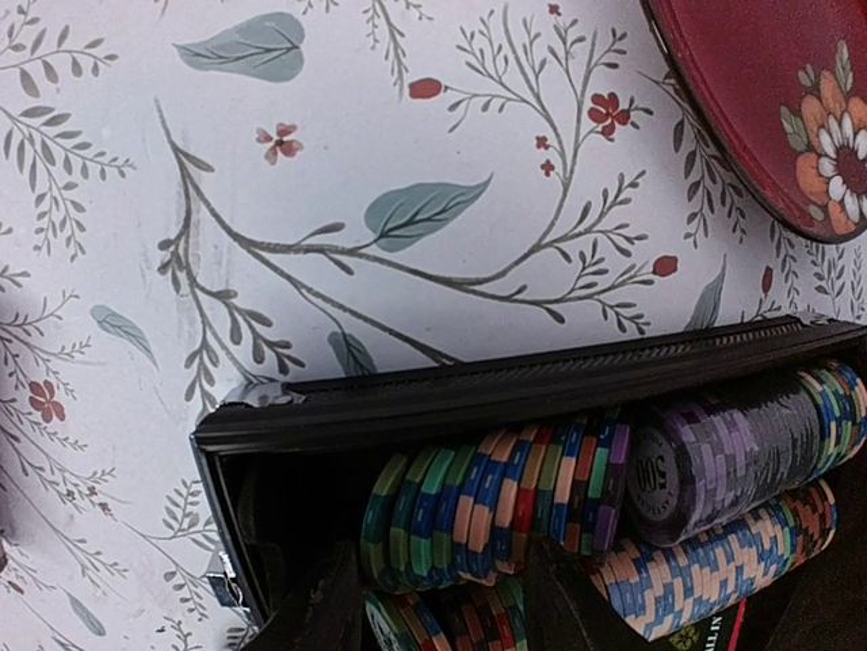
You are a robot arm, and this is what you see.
After a 4.6 centimetres push forward along its pointing axis, is the end effector still shy of the red plate at (772, 71)?
Answer: Yes.
Which direction, up or down in its own view, must the hand go to point right at the red plate at (772, 71)?
Answer: Up.
Sideways, where's the red plate at (772, 71) compared to the fingertips?
Answer: Right by 11.3 centimetres.
